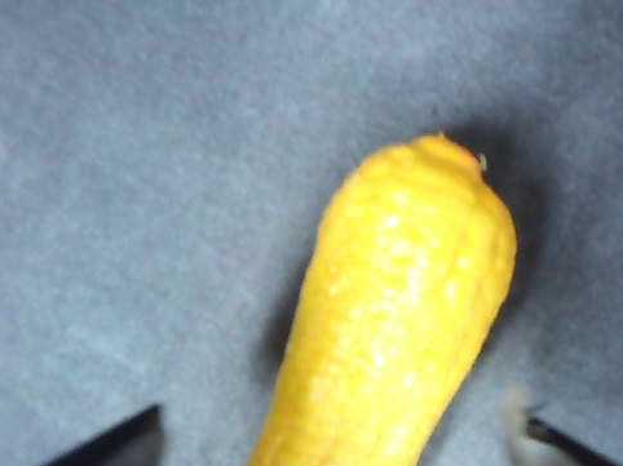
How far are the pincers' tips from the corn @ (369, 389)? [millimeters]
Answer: About 24 mm.
